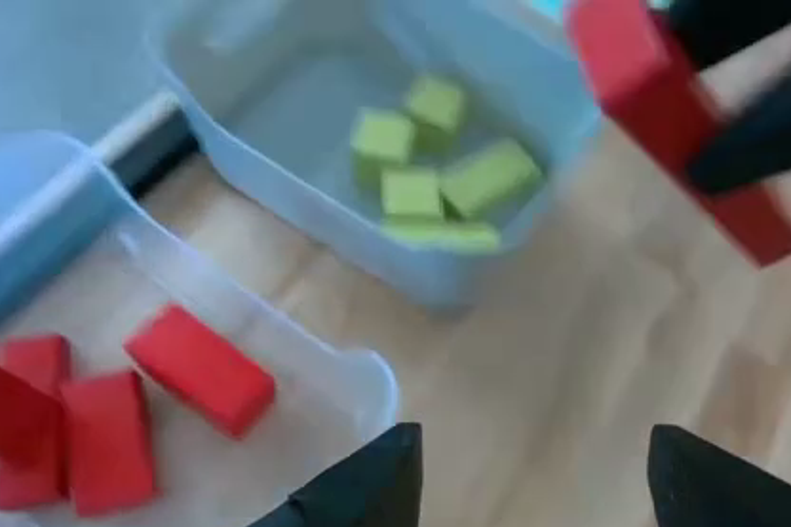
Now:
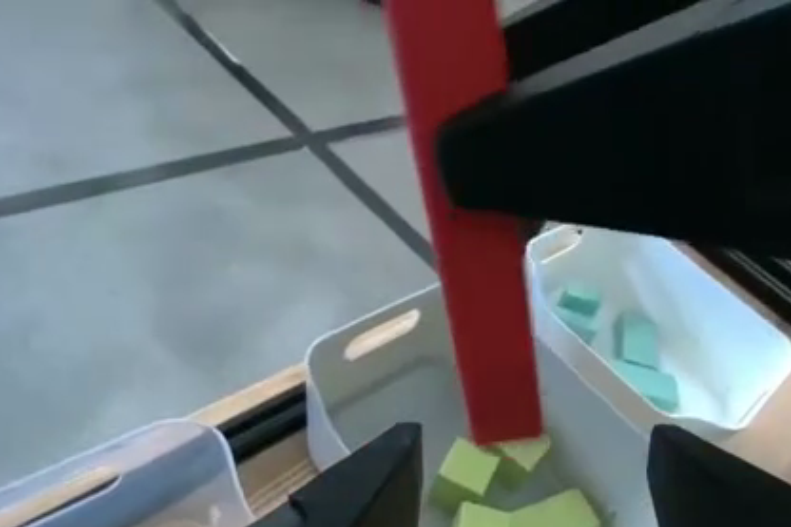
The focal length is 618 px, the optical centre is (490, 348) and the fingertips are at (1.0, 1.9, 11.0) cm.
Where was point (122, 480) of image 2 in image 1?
[22, 223]
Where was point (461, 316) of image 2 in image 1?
out of view
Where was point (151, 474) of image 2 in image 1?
[52, 217]
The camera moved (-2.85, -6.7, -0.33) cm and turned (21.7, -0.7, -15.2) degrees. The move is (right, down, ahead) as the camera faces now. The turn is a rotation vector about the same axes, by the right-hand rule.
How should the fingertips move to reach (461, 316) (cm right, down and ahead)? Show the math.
In image 1: out of view, so can't triangulate
Depth by eye ≈ 10.4 cm
Right of the camera = (x - centre x) × depth / focal length = (461 - 490) × 10.4 / 618 = -0.5 cm
Down from the camera = (y - centre y) × depth / focal length = (316 - 348) × 10.4 / 618 = -0.5 cm
From the fingertips = (right, down, depth) - fingertips = (-0.5, -0.5, 10.4) - (1.0, 1.9, 11.0) = (-1.5, -2.4, -0.6) cm
Between the fingers? no
